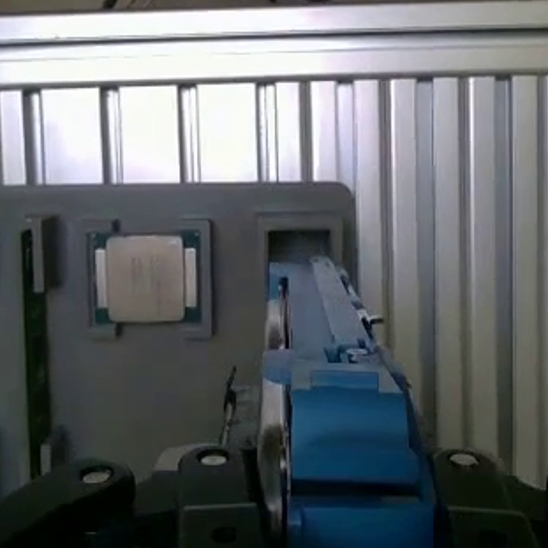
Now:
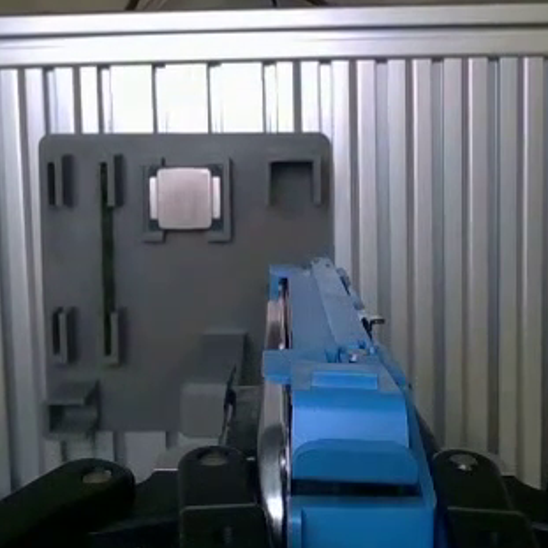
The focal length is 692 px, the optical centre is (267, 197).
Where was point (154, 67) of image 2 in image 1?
[103, 91]
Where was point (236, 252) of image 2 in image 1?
[220, 351]
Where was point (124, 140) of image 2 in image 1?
[60, 194]
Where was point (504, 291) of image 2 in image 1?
out of view
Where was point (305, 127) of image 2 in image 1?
[317, 174]
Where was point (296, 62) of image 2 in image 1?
[304, 83]
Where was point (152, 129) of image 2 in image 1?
[102, 177]
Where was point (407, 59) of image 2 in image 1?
[459, 78]
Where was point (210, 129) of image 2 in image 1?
[183, 176]
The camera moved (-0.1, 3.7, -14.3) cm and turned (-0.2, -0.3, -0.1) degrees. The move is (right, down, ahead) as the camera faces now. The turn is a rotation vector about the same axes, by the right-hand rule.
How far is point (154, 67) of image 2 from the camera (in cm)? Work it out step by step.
In image 1: (103, 91)
Lens distortion: small
Without the rotation = (103, 91) rotated by (0.2, 0.3, 0.1) degrees = (107, 88)
Disparity in x = 107 − 154 = -47 px
Pixels from centre = 107 − 267 = -160 px
Depth = (focal length × move right − pixels from centre × move ahead) ÷ disparity = (692 × (-0.1) − (-160) × (-14.3)) ÷ (-47) = (-69.2 − 2288) ÷ (-47) = -2357.2 ÷ (-47) = 50.2 cm
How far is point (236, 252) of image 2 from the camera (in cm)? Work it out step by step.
In image 1: (220, 351)
Lens distortion: small
Without the rotation = (220, 351) rotated by (0.2, 0.3, 0.1) degrees = (223, 348)
Disparity in y = 348 − 252 = 96 px
Pixels from centre = 348 − 197 = 151 px
Depth = (focal length × move down − pixels from centre × move ahead) ÷ disparity = (692 × 3.7 − 151 × (-14.3)) ÷ 96 = (2560.4 − (-2159.3)) ÷ 96 = 4719.7 ÷ 96 = 49.2 cm
